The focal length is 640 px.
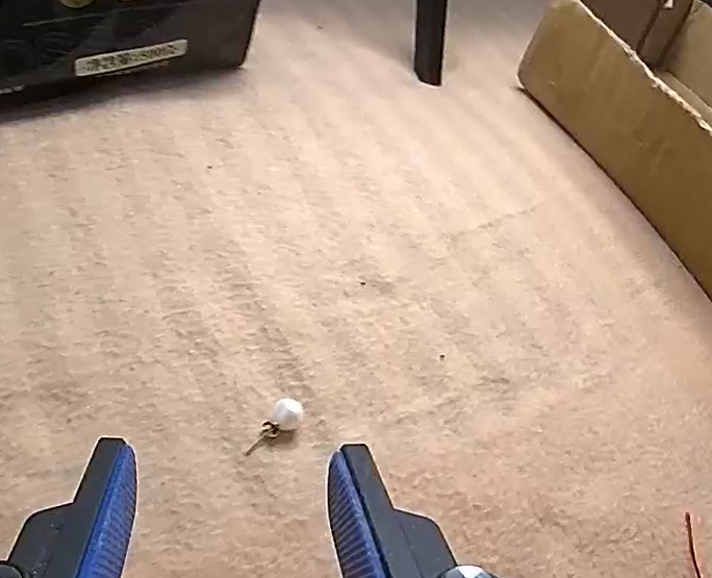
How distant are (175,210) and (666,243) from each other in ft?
0.71

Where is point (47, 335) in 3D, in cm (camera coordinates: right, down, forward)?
(-8.8, 1.3, 16.8)

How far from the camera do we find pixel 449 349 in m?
0.20

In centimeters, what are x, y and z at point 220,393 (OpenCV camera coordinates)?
(-3.7, 2.9, 17.4)

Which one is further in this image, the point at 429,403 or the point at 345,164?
the point at 345,164

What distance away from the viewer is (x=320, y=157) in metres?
0.25

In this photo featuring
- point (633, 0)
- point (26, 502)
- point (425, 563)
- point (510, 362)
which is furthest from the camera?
point (633, 0)

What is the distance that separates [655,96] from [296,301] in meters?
0.17

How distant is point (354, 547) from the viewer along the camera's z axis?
96 mm

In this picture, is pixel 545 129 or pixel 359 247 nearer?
pixel 359 247

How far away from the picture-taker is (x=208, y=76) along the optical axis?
0.26m

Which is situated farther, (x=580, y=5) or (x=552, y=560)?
(x=580, y=5)

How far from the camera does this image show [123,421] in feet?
0.53

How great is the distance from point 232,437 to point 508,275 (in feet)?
0.39

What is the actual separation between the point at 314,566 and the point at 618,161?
226mm

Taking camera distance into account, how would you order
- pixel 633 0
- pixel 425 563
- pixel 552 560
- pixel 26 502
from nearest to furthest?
pixel 425 563
pixel 26 502
pixel 552 560
pixel 633 0

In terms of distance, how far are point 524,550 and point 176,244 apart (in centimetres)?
14.3

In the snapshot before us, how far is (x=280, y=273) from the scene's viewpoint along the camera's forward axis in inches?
8.07

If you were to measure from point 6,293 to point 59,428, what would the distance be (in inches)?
1.93

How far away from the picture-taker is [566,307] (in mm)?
231

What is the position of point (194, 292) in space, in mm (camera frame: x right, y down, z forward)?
(-49, 1, 192)

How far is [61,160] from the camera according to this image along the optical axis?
0.21m

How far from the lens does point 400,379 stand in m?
0.19
